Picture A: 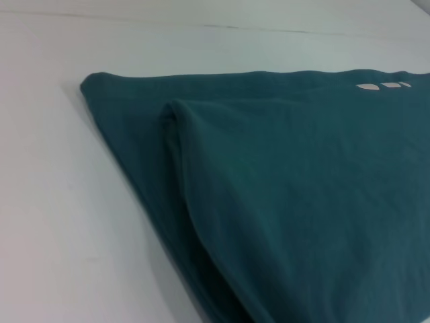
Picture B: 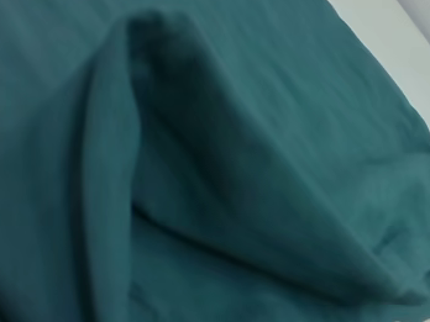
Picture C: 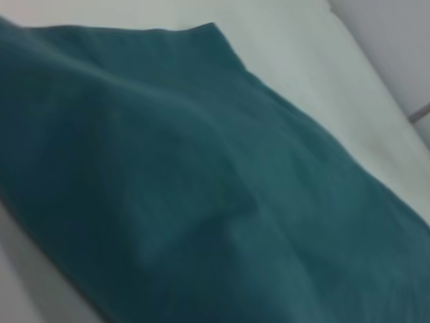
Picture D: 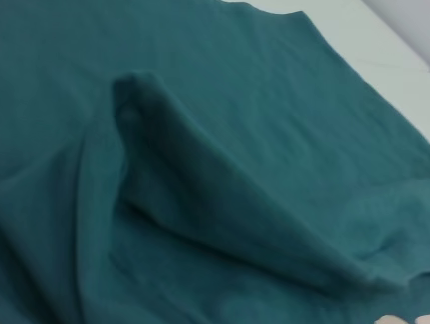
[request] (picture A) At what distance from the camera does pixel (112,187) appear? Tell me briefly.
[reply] Depth: 244 mm.
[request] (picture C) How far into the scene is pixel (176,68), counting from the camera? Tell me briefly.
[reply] Looks like 381 mm.
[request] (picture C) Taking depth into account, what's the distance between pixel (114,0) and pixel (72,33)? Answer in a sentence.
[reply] My estimate is 74 mm.
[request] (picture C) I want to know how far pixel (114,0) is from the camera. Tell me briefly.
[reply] Roughly 380 mm from the viewpoint.
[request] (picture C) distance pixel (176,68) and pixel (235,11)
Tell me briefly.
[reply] roughly 181 mm
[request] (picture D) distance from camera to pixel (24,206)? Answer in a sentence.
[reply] It's 257 mm away.
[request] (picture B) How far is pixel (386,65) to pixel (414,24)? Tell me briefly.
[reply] About 263 mm apart.
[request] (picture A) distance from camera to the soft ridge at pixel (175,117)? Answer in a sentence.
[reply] Its depth is about 279 mm.
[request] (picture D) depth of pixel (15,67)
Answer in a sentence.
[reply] Pixel (15,67) sits about 349 mm away.
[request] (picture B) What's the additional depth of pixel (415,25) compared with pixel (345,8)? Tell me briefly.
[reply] Something like 205 mm.
